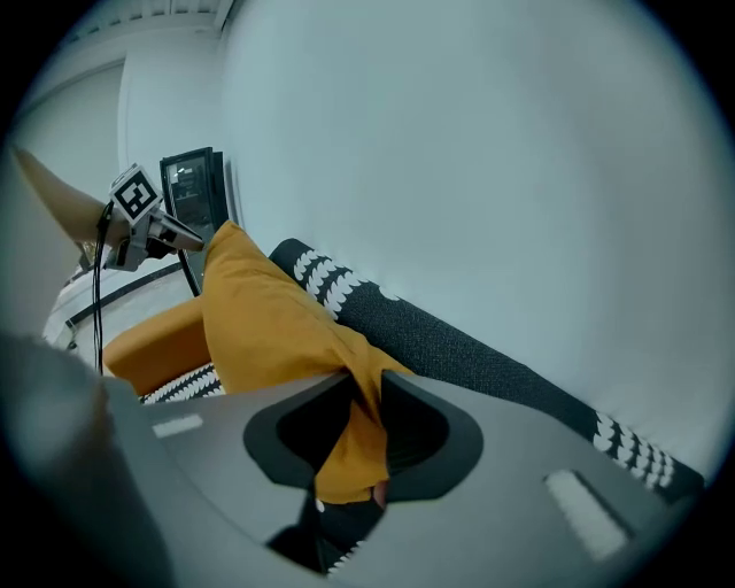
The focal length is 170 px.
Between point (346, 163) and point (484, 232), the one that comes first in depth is point (484, 232).
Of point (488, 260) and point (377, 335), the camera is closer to point (488, 260).
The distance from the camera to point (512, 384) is 16.8 cm.
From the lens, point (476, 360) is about 20.1 cm away.
